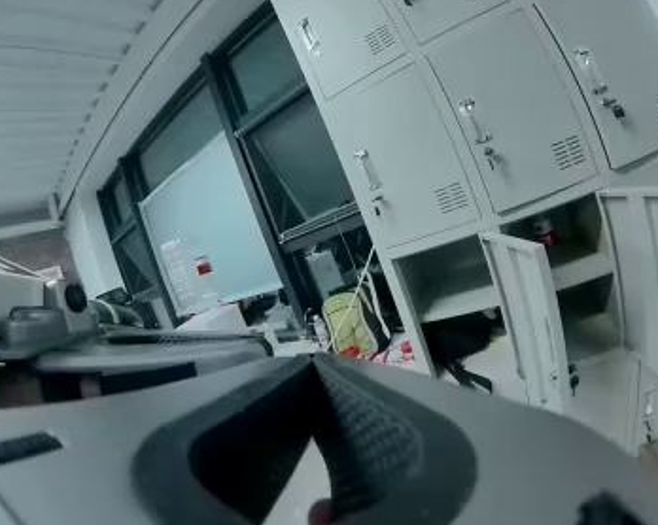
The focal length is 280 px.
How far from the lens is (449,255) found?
1.076 m

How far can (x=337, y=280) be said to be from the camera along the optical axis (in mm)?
1907

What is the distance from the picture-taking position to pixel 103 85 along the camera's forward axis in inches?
70.11

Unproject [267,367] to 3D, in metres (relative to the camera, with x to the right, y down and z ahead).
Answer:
(-0.021, 0.038, 0.100)

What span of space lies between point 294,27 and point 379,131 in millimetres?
438

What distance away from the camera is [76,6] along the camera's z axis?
3.221 ft

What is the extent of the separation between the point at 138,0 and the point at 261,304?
101.99 inches

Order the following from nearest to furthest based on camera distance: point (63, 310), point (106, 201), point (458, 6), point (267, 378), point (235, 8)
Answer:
point (267, 378), point (63, 310), point (458, 6), point (235, 8), point (106, 201)

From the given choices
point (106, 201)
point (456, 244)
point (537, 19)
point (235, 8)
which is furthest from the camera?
point (106, 201)

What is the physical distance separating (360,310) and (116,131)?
8.803 ft

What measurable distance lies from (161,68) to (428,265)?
2.278 m

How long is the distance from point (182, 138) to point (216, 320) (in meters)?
1.709

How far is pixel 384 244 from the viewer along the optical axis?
2.534 feet

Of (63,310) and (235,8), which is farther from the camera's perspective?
(235,8)

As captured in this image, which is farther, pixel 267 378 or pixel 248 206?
pixel 248 206

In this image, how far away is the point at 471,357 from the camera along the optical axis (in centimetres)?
89.9

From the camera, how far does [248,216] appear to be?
6.358 feet

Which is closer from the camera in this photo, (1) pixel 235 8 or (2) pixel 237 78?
(1) pixel 235 8

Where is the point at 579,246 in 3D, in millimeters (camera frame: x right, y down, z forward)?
(790, -21, 750)

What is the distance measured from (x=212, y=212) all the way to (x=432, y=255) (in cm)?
169.6

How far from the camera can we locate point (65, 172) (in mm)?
2677

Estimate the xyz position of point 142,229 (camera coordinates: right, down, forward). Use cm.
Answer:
(-193.2, -29.1, 262.2)

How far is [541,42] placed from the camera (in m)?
0.442
